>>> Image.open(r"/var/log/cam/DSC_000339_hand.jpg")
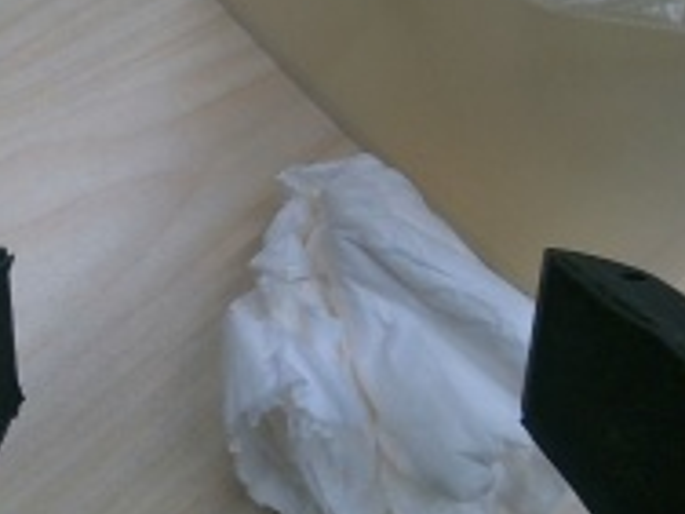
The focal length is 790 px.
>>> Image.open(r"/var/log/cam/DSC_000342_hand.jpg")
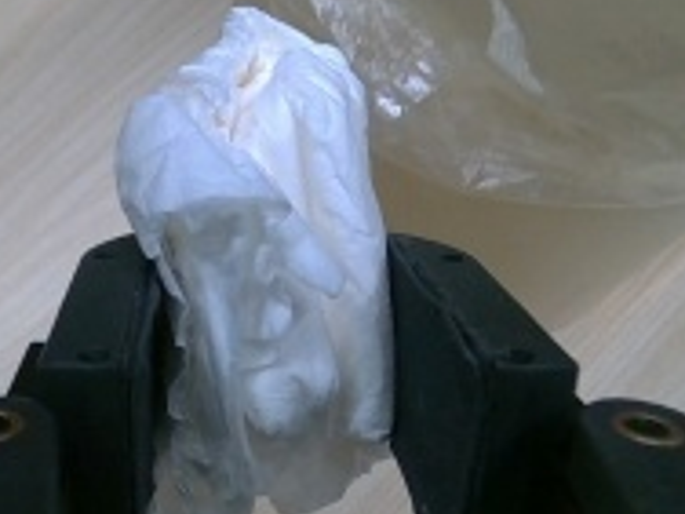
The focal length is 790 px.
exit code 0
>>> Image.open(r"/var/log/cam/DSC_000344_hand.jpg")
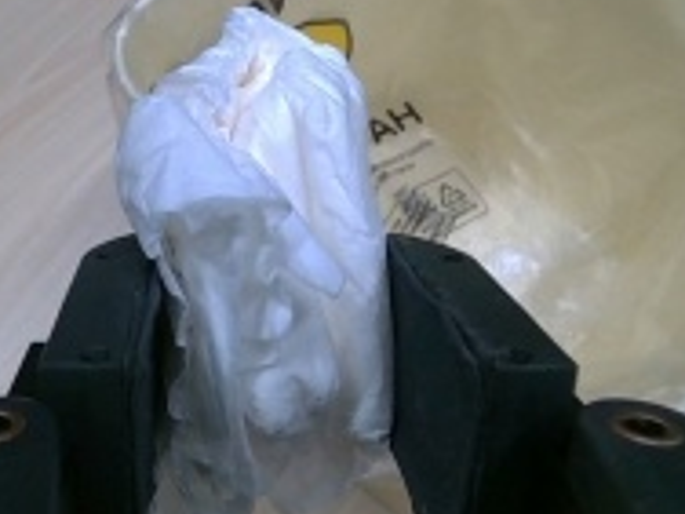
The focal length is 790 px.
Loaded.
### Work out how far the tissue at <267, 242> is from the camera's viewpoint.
8.8 centimeters.

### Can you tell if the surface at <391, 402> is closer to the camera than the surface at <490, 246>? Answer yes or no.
Yes.

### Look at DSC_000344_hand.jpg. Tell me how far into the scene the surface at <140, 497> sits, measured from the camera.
7.5 centimeters.

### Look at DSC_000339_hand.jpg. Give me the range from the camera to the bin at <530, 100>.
13.7 centimeters.

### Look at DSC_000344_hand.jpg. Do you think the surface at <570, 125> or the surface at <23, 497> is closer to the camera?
The surface at <23, 497>.

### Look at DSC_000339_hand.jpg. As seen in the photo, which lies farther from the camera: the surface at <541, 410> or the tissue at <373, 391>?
The tissue at <373, 391>.

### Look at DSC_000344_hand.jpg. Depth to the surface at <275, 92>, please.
9.9 centimeters.

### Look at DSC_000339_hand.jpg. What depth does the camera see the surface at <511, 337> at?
12.4 centimeters.

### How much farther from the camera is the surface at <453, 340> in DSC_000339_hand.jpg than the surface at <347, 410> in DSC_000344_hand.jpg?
3.2 centimeters.

